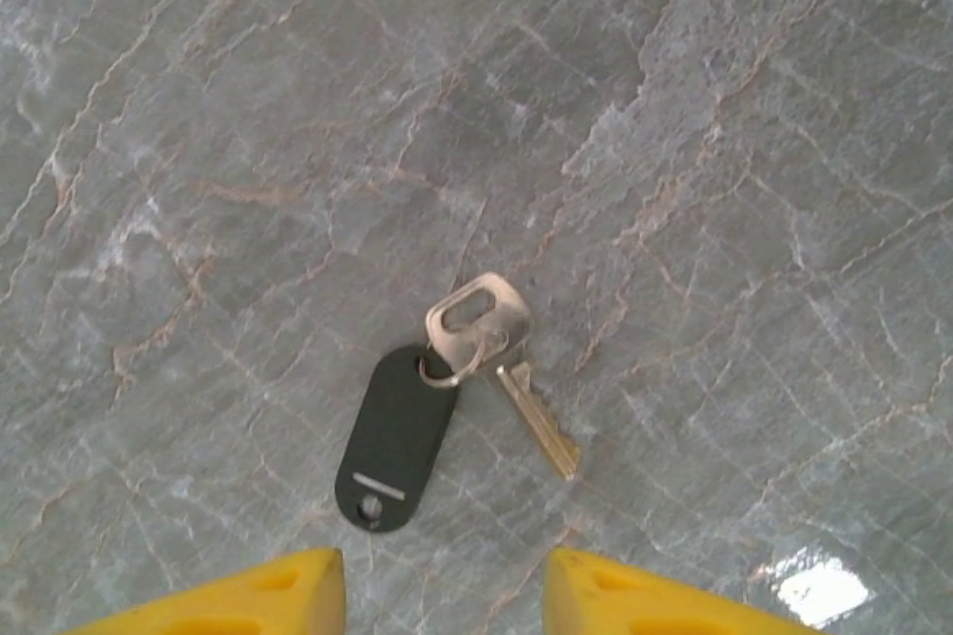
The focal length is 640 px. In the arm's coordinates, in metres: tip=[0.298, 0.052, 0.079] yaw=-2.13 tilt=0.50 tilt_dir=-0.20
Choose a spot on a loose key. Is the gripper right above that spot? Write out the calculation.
Loose key: at (506, 358)
Where the gripper would land: (494, 481)
Gap right in the image ≈ 0.003 m
Gap up in the image ≈ 0.030 m
Image right, in the arm's axes = (cos(yaw), sin(yaw)) = (cos(-2.13), sin(-2.13)) = (-0.531, -0.848)
Image up, in the arm's axes = (-sin(yaw), cos(yaw)) = (0.848, -0.531)
Move = gap right × image right + gap up × image up = 0.003 × (-0.531, -0.848) + 0.030 × (0.848, -0.531) = (0.024, -0.018) m
Target = tip + move = (0.298, 0.052) + (0.024, -0.018) = (0.322, 0.034) m
Distance to move = √(0.024² + (-0.018)²) = 0.030 m
Lined up (within 0.02 m)? 0.030 ≥ 0.02, so no
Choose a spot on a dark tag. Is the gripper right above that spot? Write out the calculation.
Dark tag: at (397, 435)
Where the gripper would land: (494, 481)
Gap right in the image ≈ -0.024 m
Gap up in the image ≈ 0.011 m
Image right, in the arm's axes = (cos(yaw), sin(yaw)) = (cos(-2.13), sin(-2.13)) = (-0.531, -0.848)
Image up, in the arm's axes = (-sin(yaw), cos(yaw)) = (0.848, -0.531)
Move = gap right × image right + gap up × image up = -0.024 × (-0.531, -0.848) + 0.011 × (0.848, -0.531) = (0.022, 0.015) m
Target = tip + move = (0.298, 0.052) + (0.022, 0.015) = (0.320, 0.067) m
Distance to move = √(0.022² + 0.015²) = 0.027 m
Lined up (within 0.02 m)? 0.027 ≥ 0.02, so no
